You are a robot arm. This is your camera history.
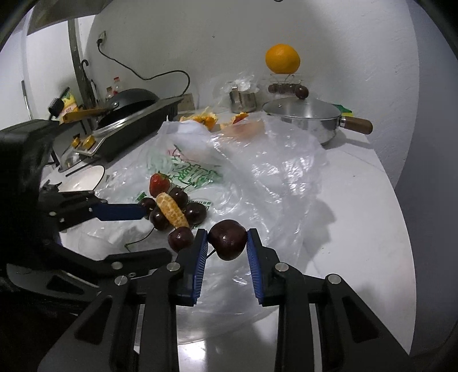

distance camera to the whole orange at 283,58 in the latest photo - 34.0 centimeters
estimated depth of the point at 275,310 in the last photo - 11.7 centimeters
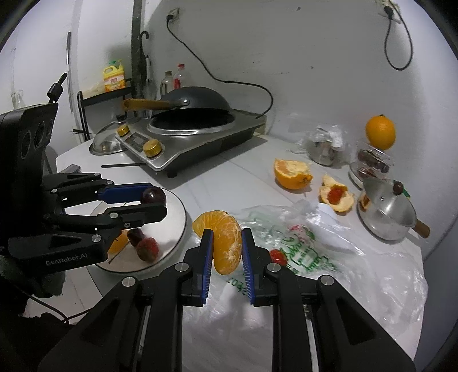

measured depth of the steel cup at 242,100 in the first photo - 50.7 centimeters
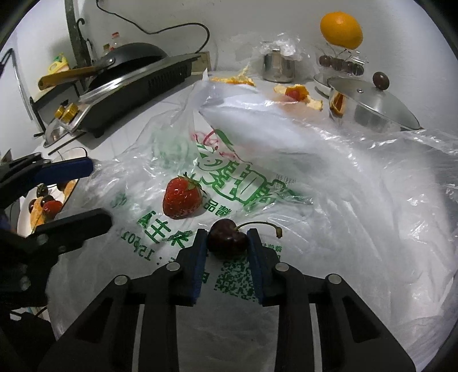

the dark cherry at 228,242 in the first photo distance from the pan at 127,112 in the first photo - 59.2 centimeters
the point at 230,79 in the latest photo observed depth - 22.9 centimeters
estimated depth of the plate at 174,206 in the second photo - 28.9 centimeters
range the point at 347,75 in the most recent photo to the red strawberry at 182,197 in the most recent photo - 38.9 centimeters
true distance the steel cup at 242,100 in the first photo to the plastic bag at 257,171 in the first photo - 42.9 centimeters
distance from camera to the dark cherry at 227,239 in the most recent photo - 11.2 centimeters
